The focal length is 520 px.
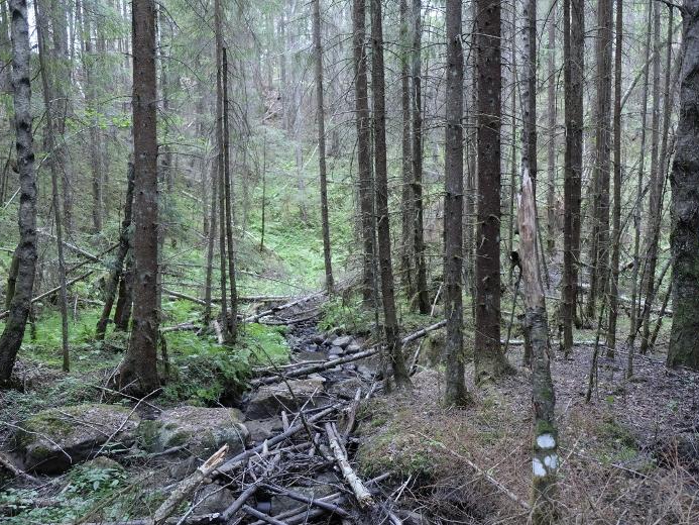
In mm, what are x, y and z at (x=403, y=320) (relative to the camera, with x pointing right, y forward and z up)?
(1314, 12700, -1403)

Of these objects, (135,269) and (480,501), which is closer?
(480,501)

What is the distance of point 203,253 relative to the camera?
22.1 m

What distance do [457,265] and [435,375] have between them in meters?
2.95

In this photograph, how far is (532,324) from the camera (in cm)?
410

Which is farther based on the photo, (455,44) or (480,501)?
(455,44)

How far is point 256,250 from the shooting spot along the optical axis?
71.0 ft

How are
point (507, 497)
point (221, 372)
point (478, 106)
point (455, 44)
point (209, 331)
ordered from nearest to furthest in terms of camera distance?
point (507, 497) → point (455, 44) → point (478, 106) → point (221, 372) → point (209, 331)

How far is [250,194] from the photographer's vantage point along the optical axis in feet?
95.6

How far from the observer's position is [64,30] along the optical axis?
1075 centimetres

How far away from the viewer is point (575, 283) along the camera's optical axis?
9.92 m

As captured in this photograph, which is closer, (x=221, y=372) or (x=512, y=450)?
(x=512, y=450)

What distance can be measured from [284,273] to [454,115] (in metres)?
17.2

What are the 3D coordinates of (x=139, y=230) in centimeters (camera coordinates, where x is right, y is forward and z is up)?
(-329, 821, 50)

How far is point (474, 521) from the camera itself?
4.74 meters

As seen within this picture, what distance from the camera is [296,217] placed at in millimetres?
30411

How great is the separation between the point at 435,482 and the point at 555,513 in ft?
5.37

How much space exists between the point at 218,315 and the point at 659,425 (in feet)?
36.3

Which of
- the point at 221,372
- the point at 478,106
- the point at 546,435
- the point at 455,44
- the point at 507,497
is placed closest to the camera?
the point at 546,435

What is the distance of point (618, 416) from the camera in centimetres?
628

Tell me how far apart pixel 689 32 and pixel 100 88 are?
13.9 m

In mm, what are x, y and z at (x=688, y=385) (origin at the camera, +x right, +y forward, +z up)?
(4380, 6824, -1585)

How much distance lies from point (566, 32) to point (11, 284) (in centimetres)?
1111
